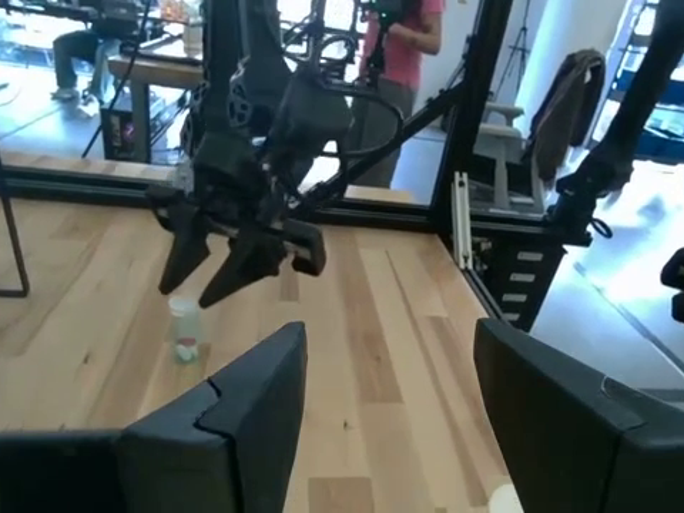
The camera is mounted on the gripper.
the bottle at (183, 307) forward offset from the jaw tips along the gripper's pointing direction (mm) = 258
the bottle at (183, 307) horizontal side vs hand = left
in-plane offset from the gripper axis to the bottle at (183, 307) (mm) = left by 152, down by 115
